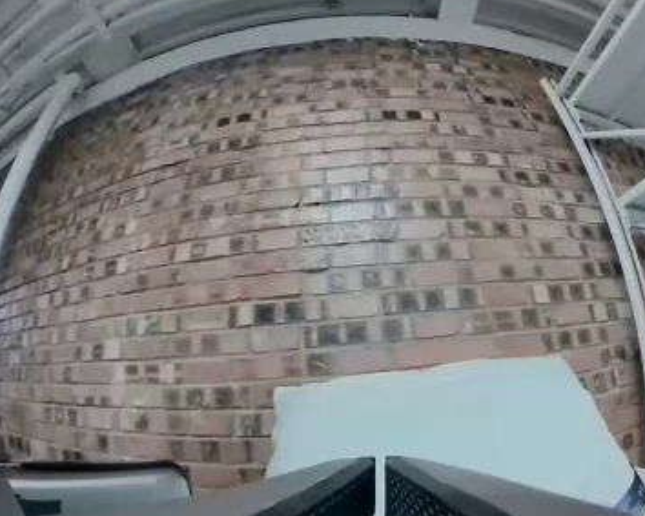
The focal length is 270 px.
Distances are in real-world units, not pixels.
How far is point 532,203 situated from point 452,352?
49.4cm

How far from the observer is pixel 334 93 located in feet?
2.98

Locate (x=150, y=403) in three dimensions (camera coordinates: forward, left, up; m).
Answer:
(0.575, 0.436, -0.327)

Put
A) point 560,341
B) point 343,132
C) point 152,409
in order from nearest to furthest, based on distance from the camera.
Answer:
point 560,341
point 152,409
point 343,132

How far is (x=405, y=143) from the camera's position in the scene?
774mm

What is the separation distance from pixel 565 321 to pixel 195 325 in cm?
90.1

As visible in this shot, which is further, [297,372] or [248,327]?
[248,327]

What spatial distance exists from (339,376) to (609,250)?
0.84 m

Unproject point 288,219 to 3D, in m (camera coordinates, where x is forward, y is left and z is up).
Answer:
(0.713, 0.085, 0.096)

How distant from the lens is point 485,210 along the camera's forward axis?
647 mm

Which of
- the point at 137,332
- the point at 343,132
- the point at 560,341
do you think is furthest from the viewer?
the point at 343,132

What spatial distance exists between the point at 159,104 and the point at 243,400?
1194 mm

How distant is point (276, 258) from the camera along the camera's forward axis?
0.67m

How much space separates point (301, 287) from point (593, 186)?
95.4cm

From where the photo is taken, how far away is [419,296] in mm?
578

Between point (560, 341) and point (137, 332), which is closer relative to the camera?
point (560, 341)

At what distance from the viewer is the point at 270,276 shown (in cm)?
65.5

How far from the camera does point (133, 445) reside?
1.760ft

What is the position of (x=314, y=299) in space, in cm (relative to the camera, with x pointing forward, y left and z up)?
(61.3, 1.9, -9.2)

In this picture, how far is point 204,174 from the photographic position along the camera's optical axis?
2.737 ft

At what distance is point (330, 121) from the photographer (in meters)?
0.85

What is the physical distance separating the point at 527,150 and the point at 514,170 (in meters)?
0.12

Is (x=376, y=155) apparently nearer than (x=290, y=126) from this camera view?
Yes
